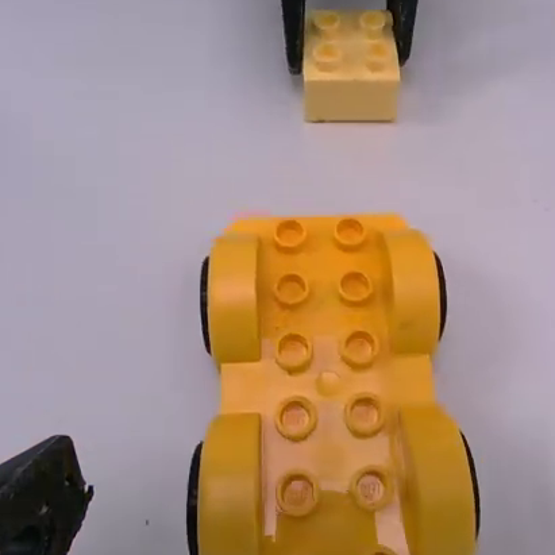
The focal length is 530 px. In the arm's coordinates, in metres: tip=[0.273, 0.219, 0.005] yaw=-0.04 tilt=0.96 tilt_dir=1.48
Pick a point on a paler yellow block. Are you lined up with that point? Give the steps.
Paler yellow block: pixel (351, 70)
Where the gripper would land if lowered straight down: (333, 480)
Gap right in the image ≈ 0.006 m
Gap up in the image ≈ 0.127 m
Image right, in the arm's axes = (cos(yaw), sin(yaw)) = (cos(-0.04), sin(-0.04)) = (0.999, -0.040)
Image up, in the arm's axes = (-sin(yaw), cos(yaw)) = (0.040, 0.999)
Move = gap right × image right + gap up × image up = 0.006 × (0.999, -0.040) + 0.127 × (0.040, 0.999) = (0.011, 0.127) m
Target = tip + move = (0.273, 0.219) + (0.011, 0.127) = (0.284, 0.346) m
Distance to move = √(0.011² + 0.127²) = 0.127 m
Lined up (within 0.02 m)? 0.127 ≥ 0.02, so no
